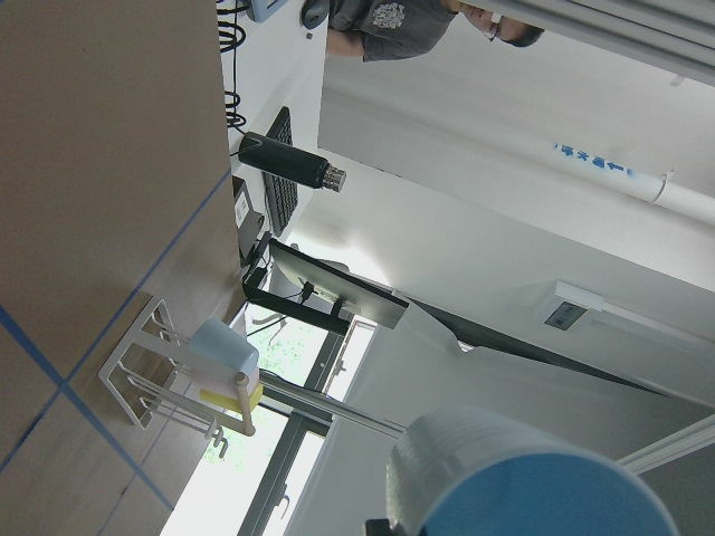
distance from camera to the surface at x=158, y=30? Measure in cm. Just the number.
52
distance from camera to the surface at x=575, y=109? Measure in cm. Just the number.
260
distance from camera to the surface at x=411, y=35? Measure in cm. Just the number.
169
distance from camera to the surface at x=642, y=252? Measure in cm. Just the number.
235
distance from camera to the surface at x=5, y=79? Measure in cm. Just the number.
37
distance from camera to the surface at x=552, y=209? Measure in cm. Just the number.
242
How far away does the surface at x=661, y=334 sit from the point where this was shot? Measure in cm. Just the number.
256
